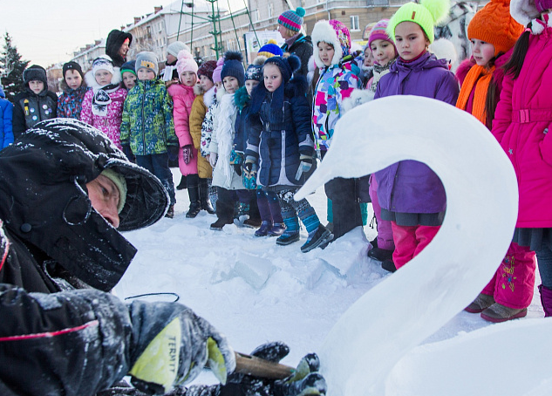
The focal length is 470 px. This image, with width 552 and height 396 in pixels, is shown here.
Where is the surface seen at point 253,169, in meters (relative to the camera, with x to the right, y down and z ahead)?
(-0.21, -0.28, 4.74)

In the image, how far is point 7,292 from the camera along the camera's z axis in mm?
910

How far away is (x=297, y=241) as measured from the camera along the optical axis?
180 inches

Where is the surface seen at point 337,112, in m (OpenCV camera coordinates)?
(0.52, -0.70, 3.83)

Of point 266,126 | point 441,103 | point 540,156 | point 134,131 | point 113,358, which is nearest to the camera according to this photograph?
point 113,358

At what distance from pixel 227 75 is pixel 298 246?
201cm

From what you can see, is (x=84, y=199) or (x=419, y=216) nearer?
(x=84, y=199)

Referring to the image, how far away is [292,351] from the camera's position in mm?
2566

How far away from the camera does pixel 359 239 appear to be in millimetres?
3881

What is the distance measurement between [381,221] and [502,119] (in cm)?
150

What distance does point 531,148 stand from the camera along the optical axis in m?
2.13

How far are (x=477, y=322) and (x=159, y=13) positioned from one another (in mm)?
46013

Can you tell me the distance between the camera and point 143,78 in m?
6.06

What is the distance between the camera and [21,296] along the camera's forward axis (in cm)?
91

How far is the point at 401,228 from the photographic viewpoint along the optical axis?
9.90 feet

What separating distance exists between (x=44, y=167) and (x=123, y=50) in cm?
677

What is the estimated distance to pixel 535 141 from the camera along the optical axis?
2127 mm

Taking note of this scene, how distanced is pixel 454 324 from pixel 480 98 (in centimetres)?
135

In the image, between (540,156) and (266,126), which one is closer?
(540,156)

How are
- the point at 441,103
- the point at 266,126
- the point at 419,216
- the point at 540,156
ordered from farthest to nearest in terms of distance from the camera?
the point at 266,126
the point at 419,216
the point at 540,156
the point at 441,103

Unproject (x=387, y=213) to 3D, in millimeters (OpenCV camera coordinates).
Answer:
(733, 99, 3010)

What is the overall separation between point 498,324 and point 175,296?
8.22ft

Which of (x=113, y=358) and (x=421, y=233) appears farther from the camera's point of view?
(x=421, y=233)
